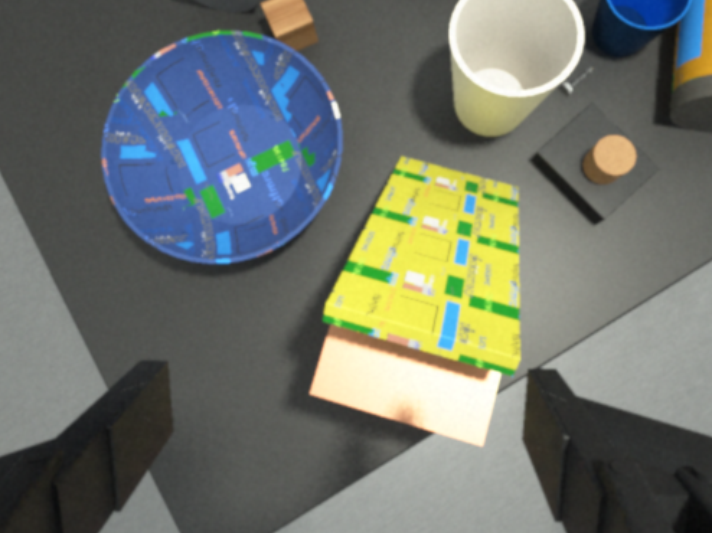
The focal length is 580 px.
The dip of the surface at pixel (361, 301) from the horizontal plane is 51 deg.
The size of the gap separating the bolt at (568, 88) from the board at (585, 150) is 17 millimeters.
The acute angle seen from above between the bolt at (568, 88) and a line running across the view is 39 deg.
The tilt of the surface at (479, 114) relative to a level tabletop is 83 deg.
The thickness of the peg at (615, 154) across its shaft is 27 millimeters.
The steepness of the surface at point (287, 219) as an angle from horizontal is 51 deg.
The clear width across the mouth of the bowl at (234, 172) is 157 millimeters.
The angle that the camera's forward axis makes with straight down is 9 deg.
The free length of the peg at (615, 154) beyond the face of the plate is 23 millimeters.
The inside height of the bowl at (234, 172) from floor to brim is 45 millimeters.
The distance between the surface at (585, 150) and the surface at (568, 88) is 52 millimeters.
